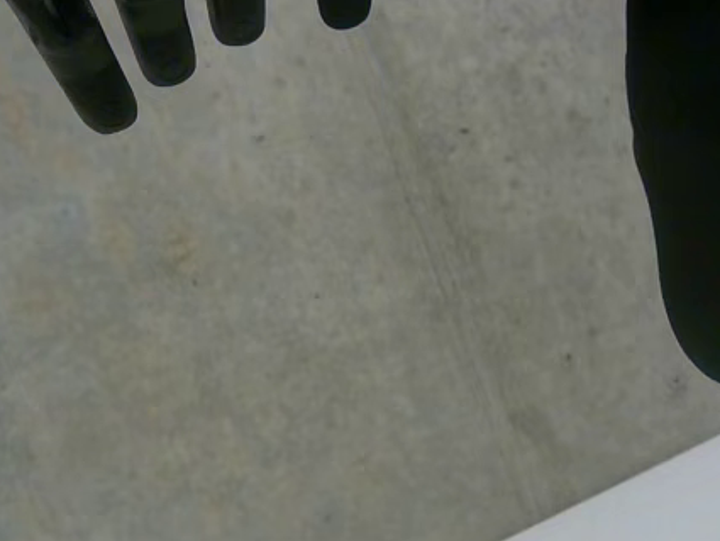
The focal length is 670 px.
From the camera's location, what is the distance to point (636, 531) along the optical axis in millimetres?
640

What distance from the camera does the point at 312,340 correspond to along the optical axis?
2.228 feet

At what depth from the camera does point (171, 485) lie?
65.2 cm

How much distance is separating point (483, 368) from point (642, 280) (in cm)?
21.2

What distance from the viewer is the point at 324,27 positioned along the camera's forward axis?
0.690 metres

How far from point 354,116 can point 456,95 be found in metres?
0.113

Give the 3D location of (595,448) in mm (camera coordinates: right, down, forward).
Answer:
(260, 197, 729)

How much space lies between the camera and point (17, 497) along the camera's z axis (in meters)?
0.629

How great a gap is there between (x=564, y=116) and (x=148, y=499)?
59.3 cm

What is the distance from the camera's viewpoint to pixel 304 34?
68.6 centimetres

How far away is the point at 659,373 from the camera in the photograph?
2.444ft

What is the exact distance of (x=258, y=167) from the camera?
67.5 cm

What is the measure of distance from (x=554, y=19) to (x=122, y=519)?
2.269ft

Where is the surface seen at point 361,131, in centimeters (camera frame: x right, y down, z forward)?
(0.2, -14.5, 69.4)

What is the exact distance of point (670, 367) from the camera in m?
0.748

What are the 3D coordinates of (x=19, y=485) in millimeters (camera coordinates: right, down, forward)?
(-324, 205, 629)

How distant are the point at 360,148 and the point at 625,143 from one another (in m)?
0.305

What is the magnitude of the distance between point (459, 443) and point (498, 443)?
1.72 inches
